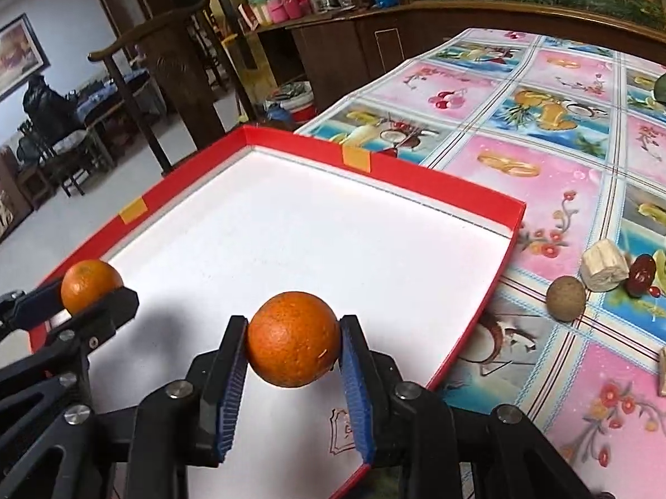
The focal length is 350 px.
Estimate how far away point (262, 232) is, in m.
0.24
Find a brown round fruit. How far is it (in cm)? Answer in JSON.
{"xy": [293, 339], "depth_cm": 10.0}
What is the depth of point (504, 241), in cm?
17.0
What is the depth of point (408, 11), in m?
1.11
